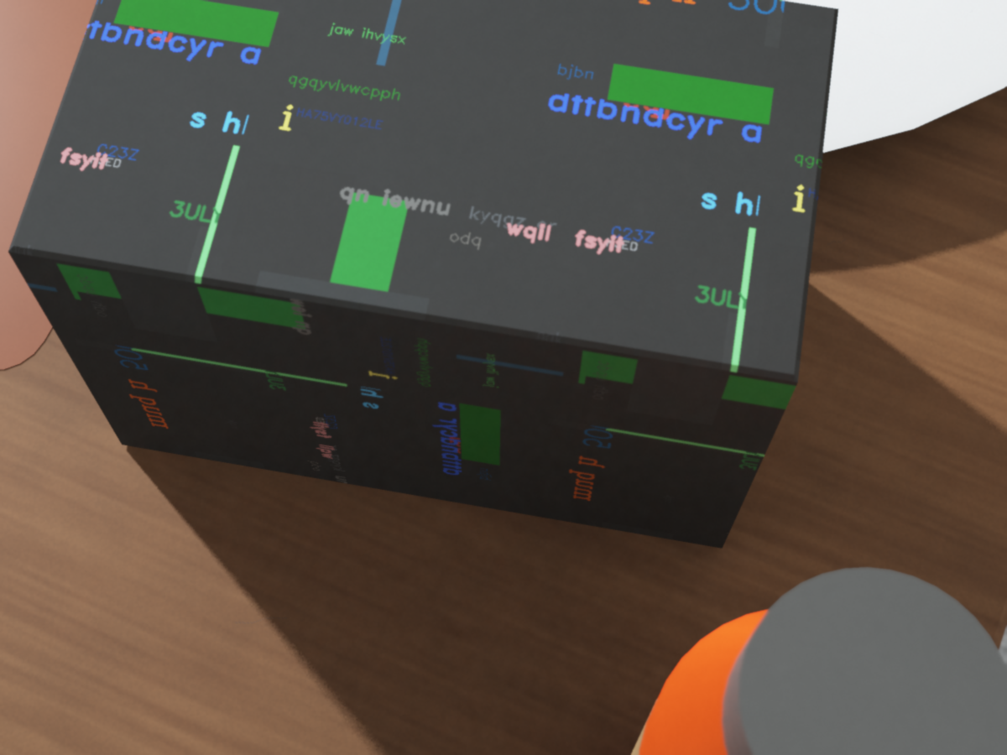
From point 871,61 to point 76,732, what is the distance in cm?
21.7

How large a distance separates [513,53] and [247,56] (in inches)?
1.72

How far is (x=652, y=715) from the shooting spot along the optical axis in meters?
0.205

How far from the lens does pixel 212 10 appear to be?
0.843ft

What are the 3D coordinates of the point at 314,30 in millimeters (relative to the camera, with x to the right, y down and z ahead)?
(-31, -58, 255)

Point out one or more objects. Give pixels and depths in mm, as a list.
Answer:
- box (444, 242): 239 mm

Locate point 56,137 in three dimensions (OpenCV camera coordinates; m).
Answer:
(-0.072, -0.038, 0.246)

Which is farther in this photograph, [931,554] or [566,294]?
[931,554]

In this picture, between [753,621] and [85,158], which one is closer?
[753,621]

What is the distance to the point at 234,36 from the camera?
0.255 m

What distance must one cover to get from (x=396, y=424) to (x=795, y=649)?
0.121 meters

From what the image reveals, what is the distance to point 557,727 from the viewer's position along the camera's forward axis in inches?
11.48

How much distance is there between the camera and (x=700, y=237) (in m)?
0.240

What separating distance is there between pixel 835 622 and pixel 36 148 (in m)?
0.236

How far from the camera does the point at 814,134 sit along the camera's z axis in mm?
248

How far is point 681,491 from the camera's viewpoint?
281mm

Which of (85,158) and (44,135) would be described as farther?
(44,135)

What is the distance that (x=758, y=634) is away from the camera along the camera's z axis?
16.9 cm
